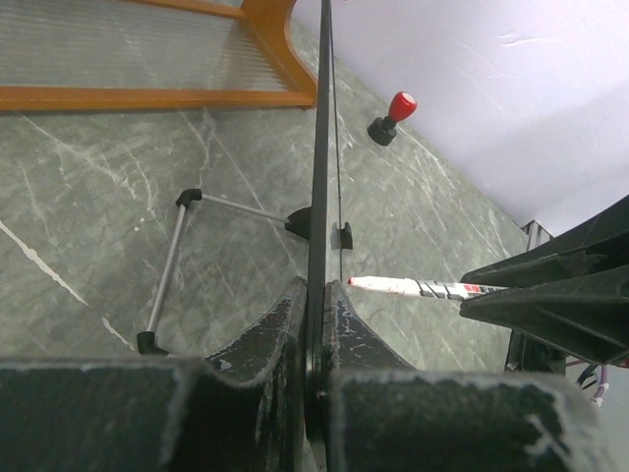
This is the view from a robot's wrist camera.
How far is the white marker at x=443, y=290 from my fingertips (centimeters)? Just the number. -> 10.2
